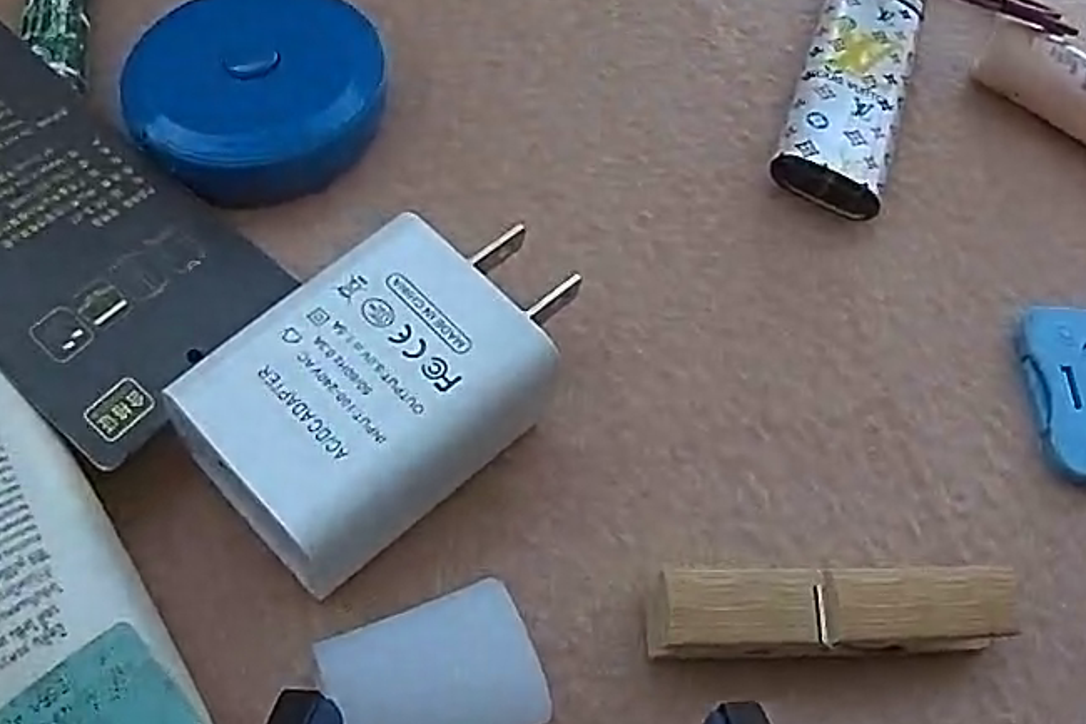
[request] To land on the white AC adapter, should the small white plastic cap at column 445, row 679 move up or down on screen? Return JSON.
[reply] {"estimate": "up"}
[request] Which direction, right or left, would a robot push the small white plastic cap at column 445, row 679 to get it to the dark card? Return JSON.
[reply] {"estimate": "left"}
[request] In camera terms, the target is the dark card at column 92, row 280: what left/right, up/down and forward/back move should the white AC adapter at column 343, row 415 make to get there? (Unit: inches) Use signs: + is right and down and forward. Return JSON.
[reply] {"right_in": -1.7, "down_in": -0.9, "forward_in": 0.5}
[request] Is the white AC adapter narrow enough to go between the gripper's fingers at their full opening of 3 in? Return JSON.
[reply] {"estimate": true}
